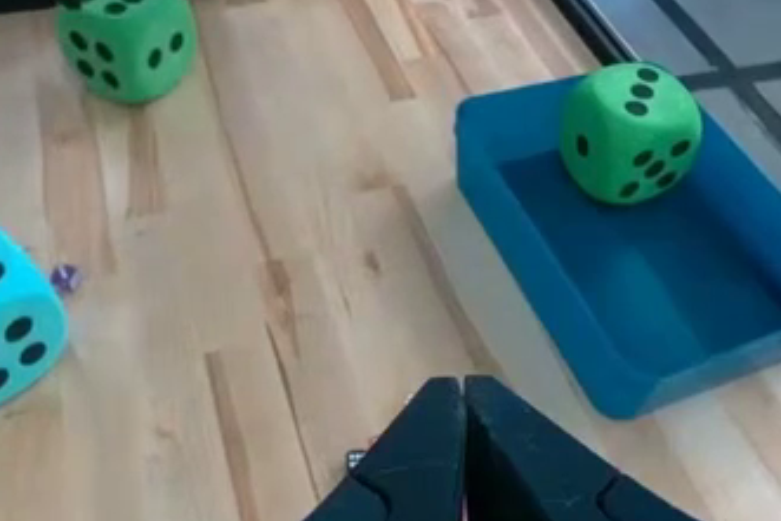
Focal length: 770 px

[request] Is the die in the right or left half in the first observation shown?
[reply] right
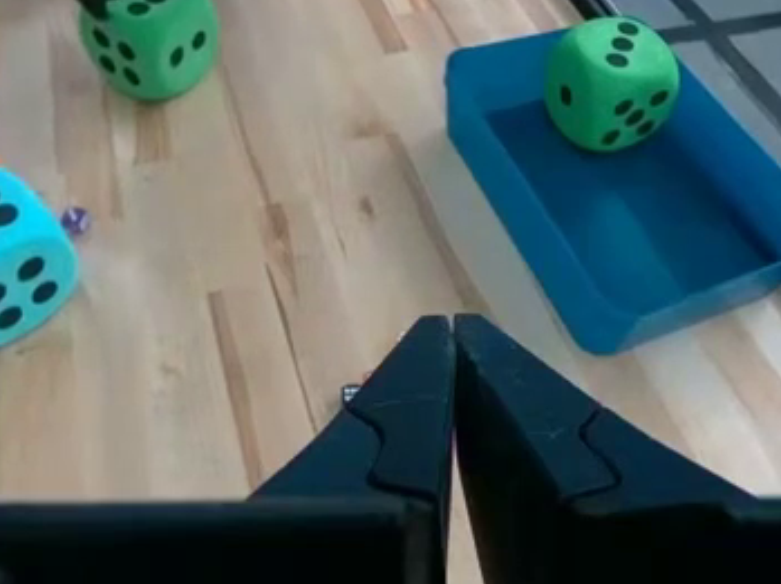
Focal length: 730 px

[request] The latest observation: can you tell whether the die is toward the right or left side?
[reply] right
